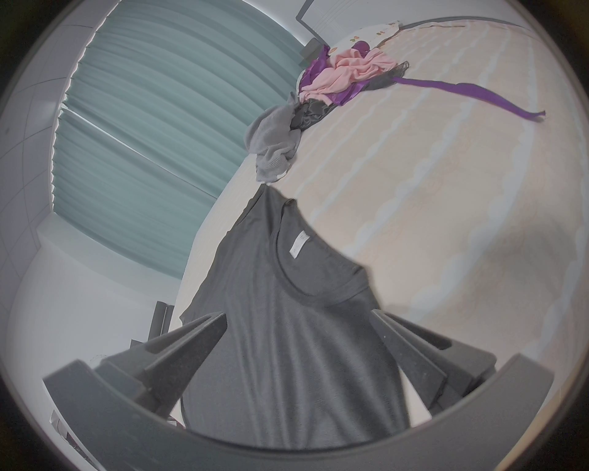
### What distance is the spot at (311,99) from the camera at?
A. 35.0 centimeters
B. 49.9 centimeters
A

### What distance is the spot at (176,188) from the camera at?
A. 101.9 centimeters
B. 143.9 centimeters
B

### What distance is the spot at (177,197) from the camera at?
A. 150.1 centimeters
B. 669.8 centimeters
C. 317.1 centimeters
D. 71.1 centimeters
A

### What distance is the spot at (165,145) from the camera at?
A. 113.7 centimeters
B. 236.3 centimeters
A

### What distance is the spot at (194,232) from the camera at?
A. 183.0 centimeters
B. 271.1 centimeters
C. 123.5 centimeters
A

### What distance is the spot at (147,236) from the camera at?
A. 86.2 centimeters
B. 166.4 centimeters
B

